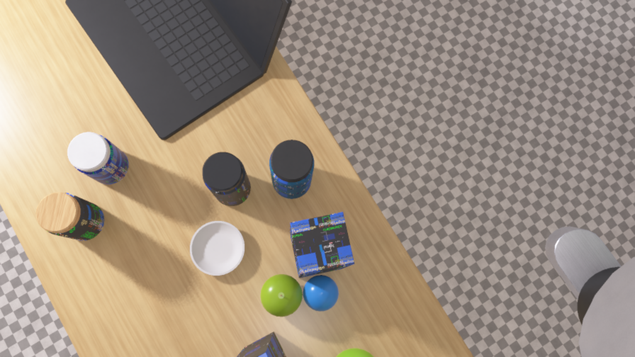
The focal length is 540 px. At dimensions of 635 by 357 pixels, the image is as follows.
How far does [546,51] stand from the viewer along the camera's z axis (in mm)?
1930

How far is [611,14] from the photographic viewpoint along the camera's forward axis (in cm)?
197.2

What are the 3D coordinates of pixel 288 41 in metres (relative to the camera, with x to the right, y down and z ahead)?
(-0.103, -0.479, 1.890)

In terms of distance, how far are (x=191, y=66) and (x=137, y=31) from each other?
0.115 metres

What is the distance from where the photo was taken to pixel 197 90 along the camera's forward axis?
93.0 cm

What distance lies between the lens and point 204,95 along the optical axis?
0.930 meters

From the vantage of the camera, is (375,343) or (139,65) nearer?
(375,343)

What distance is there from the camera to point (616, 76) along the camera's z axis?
192.4cm

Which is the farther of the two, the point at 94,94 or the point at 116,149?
the point at 94,94

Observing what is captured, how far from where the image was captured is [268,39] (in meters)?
0.866

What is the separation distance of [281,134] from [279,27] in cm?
18.9

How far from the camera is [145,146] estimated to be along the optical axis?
3.017ft

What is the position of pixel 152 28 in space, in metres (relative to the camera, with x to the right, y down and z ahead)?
(-0.289, -0.263, 0.949)

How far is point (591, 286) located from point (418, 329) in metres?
0.455

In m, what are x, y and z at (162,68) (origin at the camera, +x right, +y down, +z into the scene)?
(-0.268, -0.191, 0.936)

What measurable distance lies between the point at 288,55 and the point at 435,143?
23.22 inches

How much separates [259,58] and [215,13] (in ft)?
0.417

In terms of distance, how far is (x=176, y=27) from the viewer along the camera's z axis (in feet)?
3.125

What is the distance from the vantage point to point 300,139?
0.935 meters

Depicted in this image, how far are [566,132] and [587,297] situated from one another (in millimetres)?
1575

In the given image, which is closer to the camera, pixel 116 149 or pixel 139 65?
pixel 116 149
